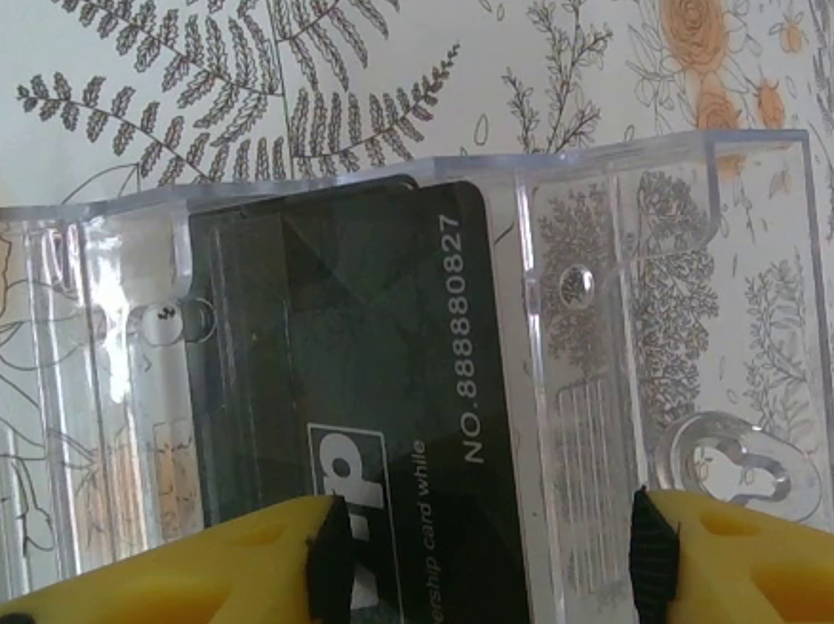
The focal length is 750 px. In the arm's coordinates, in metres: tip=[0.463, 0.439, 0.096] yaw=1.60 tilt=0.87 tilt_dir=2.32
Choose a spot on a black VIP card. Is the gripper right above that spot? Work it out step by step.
Black VIP card: at (358, 387)
Where the gripper would land: (245, 451)
Error right in the image: about -0.013 m, ignoring height (the point only appears right of the landing spot because of the viewpoint)
Error up in the image: about 0.018 m
Image right, in the arm's axes = (cos(yaw), sin(yaw)) = (cos(1.60), sin(1.60)) = (-0.029, 1.000)
Image up, in the arm's axes = (-sin(yaw), cos(yaw)) = (-1.000, -0.029)
Move = error right * image right + error up * image up = -0.013 * (-0.029, 1.000) + 0.018 * (-1.000, -0.029) = (-0.018, -0.014) m
Goal = tip + move = (0.463, 0.439) + (-0.018, -0.014) = (0.445, 0.425) m
Distance to move = sqrt((-0.018)^2 + (-0.014)^2) = 0.023 m
Lined up (within 0.02 m)? 0.023 >= 0.02, so no
